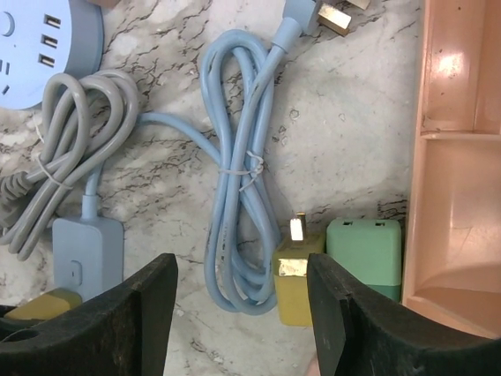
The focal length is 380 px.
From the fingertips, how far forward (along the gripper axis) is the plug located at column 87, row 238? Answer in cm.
7.5 centimetres
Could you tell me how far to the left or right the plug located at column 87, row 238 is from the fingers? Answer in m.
left 0.111 metres
